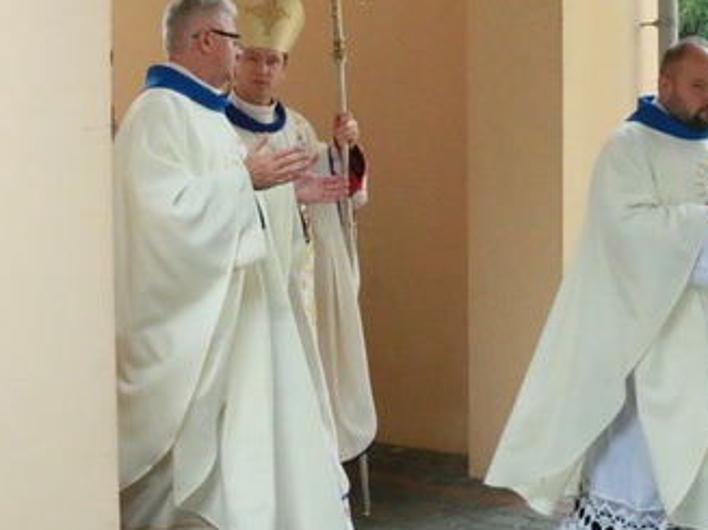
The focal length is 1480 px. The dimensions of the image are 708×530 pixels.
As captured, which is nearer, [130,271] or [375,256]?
[130,271]

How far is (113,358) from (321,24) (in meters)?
3.80

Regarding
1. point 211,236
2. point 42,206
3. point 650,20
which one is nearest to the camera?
point 42,206

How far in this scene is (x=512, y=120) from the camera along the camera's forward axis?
20.5 ft

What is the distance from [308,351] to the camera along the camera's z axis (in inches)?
209

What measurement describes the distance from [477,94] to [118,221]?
85.1 inches

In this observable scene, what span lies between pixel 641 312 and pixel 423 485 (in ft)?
5.72

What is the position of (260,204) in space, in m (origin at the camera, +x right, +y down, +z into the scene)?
(-0.30, -0.20, 4.78)

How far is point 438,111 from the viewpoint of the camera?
691cm

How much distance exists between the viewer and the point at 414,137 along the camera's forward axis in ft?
23.0

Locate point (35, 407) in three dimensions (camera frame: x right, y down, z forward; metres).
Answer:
(-0.75, 0.33, 3.59)

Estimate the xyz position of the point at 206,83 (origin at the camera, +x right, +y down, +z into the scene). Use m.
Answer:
(-0.48, -0.59, 4.85)

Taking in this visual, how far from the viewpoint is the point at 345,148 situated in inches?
226

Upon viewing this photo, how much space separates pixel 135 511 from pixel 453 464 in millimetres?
2309

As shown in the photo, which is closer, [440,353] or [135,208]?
[135,208]

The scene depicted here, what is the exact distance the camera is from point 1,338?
3.51 m

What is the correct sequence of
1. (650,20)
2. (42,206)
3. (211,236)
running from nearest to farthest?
(42,206) < (211,236) < (650,20)

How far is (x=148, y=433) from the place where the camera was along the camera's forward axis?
463 centimetres

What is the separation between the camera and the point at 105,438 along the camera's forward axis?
148 inches

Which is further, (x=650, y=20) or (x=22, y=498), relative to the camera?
(x=650, y=20)

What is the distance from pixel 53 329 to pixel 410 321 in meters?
3.66

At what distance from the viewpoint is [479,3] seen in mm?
6307

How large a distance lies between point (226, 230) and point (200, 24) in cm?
78
